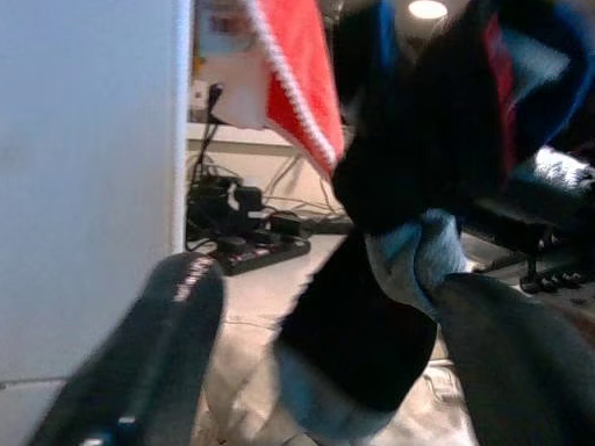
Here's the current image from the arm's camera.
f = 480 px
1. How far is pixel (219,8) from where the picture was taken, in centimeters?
44.7
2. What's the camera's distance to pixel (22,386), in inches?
11.5
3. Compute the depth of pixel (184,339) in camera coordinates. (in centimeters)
7.1
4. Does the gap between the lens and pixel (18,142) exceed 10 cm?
Yep.
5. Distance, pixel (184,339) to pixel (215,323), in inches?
0.6
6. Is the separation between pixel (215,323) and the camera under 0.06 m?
Nope.
